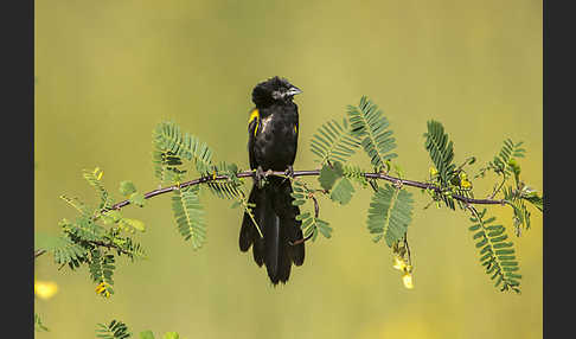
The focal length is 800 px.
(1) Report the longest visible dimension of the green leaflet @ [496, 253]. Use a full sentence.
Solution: The overall length of the green leaflet @ [496, 253] works out to 84 mm.
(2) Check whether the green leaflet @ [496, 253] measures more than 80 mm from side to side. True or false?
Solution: false
